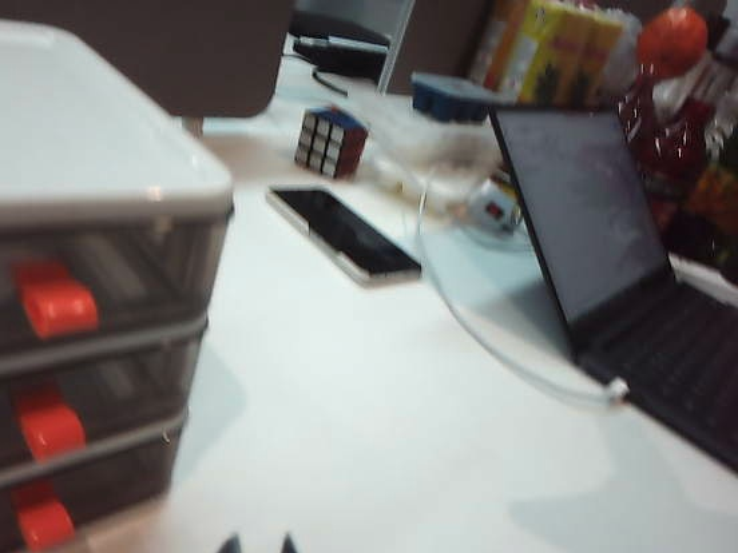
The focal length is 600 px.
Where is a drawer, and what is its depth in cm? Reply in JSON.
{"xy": [35, 514], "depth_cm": 23.3}
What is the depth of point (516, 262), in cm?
66.7
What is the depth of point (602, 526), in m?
0.357
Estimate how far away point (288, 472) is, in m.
0.326
